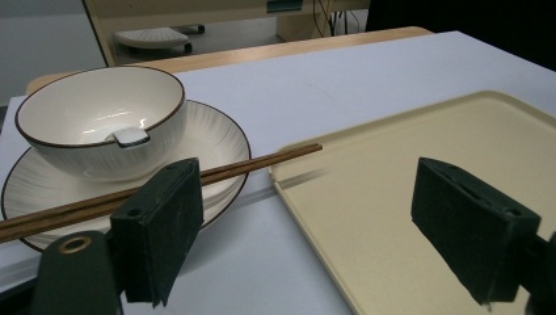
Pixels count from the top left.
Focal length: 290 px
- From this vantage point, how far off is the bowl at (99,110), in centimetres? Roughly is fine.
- 25 centimetres
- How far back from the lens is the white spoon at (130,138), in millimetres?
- 165 millimetres
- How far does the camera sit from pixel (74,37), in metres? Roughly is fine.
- 1.12 metres
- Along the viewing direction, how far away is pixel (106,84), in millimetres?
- 253 millimetres
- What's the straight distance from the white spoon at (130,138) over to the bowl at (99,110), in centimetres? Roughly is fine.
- 12 centimetres
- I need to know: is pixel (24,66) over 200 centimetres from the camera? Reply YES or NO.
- NO
